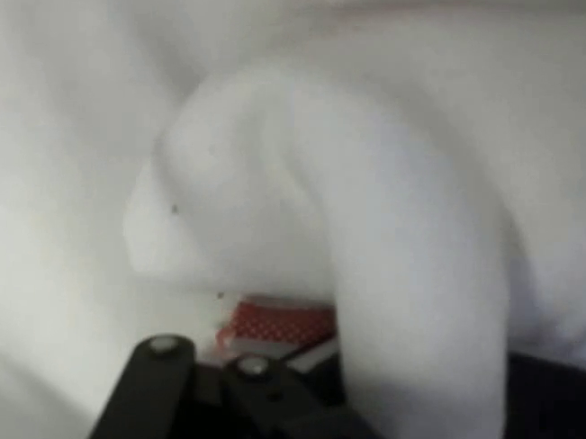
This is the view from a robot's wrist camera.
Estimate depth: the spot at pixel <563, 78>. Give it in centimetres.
I'd say 13.3 cm.
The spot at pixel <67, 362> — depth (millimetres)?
Approximately 169 mm.
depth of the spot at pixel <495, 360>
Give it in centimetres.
I'd say 11.6 cm.
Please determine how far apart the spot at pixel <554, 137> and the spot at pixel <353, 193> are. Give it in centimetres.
My estimate is 4.3 cm.
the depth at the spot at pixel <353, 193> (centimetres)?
Its depth is about 12.1 cm.
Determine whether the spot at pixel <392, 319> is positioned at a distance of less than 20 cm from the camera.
Yes.
